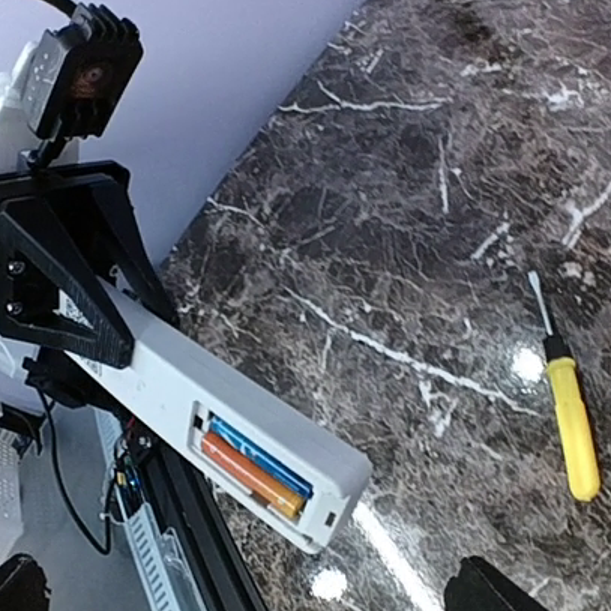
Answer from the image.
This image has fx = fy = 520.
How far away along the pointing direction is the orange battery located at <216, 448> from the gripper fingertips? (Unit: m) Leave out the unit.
0.077
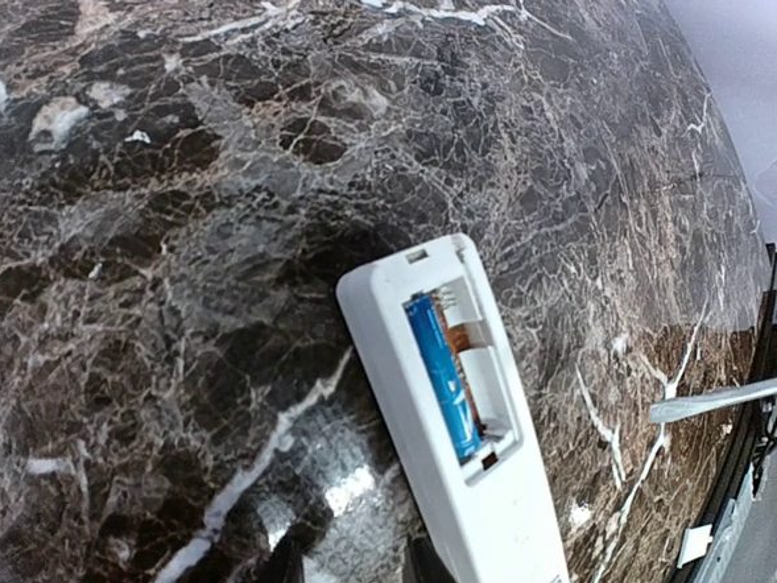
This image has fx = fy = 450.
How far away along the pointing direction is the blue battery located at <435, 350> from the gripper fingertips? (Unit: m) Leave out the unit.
0.033
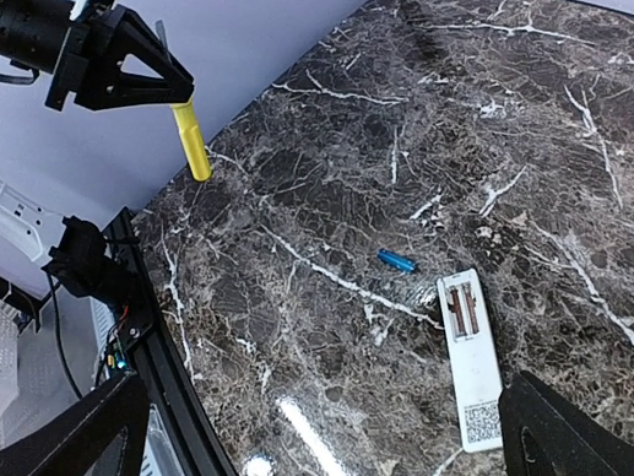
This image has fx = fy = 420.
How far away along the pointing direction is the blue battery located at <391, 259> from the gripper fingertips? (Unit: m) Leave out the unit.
0.263
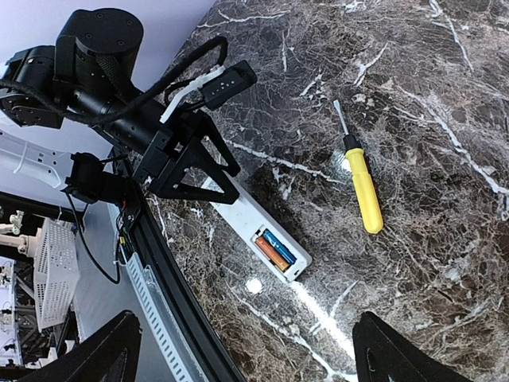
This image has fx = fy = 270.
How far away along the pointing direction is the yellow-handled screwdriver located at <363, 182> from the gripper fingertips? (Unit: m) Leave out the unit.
0.154
